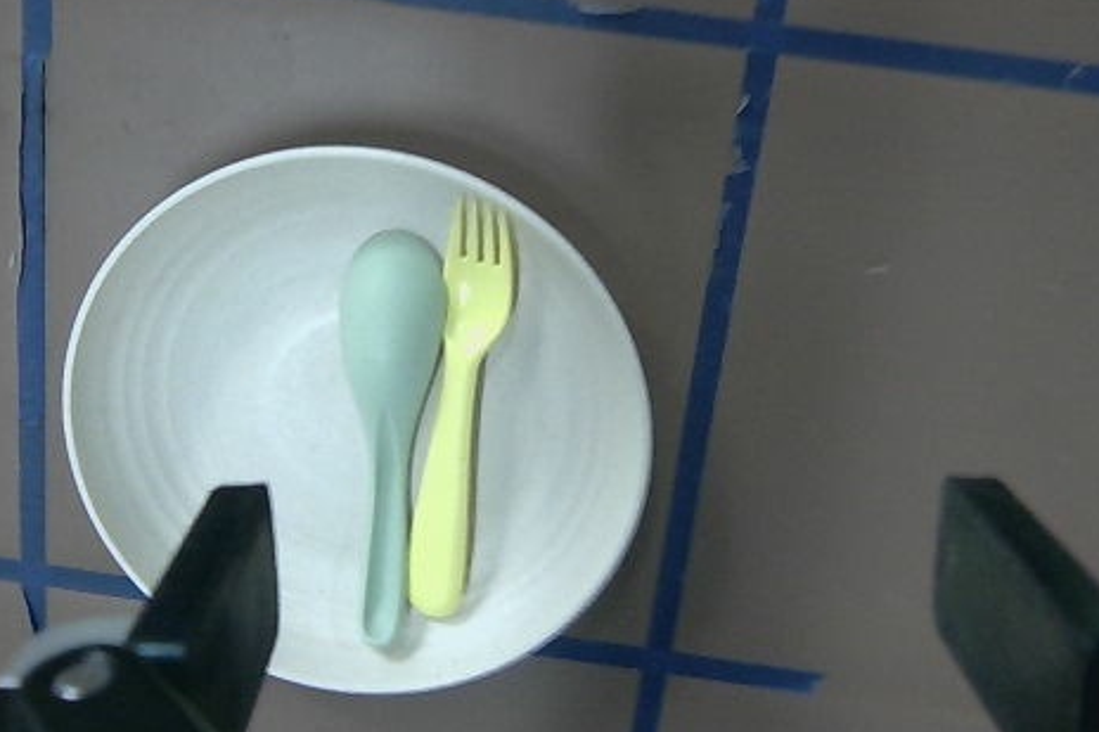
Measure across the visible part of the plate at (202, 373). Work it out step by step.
Actual span ≈ 20.1 cm
Edge pixels: (112, 253), (609, 575)
Span in pixels = √((609 - 112)² + (575 - 253)²) = 592 px
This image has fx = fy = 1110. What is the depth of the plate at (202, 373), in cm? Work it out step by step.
Depth = focal length × actual span / span in pixels = 1110 × 20.1 / 592 = 37.7 cm
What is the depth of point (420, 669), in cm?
40.2
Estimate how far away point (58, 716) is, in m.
0.094
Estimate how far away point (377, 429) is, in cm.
38.6
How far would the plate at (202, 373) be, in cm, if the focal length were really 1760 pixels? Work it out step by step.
Depth = focal length × actual span / span in pixels = 1760 × 20.1 / 592 = 59.8 cm
